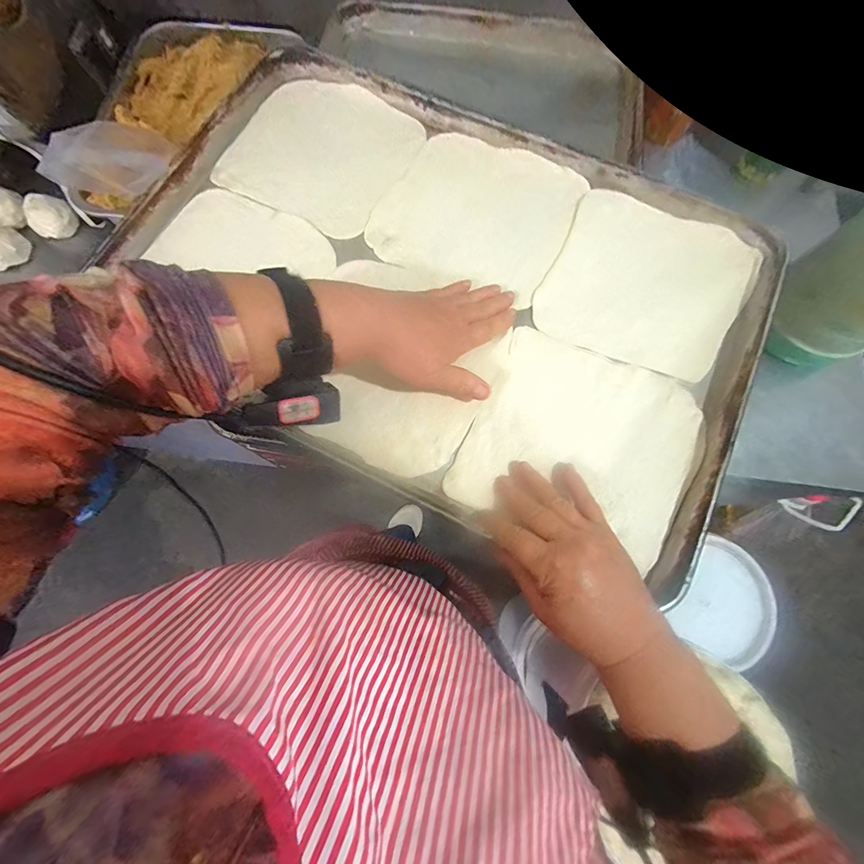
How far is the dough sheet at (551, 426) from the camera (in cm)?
34.2
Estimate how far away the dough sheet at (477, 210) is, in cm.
40.7
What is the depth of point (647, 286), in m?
0.379
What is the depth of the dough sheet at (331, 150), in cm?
42.9
